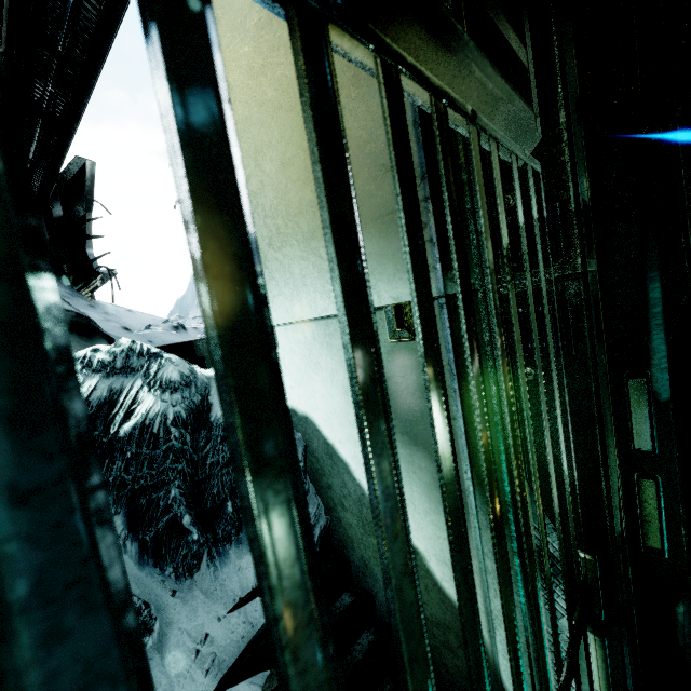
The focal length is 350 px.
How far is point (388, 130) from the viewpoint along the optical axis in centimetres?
48

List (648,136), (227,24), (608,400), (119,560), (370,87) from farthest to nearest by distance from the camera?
(227,24), (370,87), (608,400), (648,136), (119,560)

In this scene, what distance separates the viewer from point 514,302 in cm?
83

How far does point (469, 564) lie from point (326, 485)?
1.69 m

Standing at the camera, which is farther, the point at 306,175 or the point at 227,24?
the point at 227,24

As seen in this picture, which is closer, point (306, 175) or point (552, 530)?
point (552, 530)

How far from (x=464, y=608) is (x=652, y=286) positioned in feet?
3.43

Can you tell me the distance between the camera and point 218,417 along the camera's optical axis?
1707mm

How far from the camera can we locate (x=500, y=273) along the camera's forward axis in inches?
49.3

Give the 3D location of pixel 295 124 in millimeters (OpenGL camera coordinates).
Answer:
(-259, 1138, -1781)

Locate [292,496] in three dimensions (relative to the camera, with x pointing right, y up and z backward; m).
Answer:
(-0.05, -0.14, -0.32)

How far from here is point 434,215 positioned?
1377 millimetres

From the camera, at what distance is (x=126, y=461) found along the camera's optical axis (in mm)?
1497

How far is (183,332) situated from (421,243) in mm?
7155

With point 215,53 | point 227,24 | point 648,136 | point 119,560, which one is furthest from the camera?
point 227,24

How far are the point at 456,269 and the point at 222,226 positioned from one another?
17.2 inches

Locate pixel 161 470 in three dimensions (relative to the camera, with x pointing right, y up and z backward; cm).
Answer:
(-84, -57, -157)

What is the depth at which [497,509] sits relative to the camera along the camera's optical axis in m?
0.67

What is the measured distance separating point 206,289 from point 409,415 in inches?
57.9

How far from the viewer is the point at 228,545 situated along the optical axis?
1.84m

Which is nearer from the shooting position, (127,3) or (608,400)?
(608,400)

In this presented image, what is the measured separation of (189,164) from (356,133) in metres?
1.52

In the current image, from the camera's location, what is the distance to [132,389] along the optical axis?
1586 mm
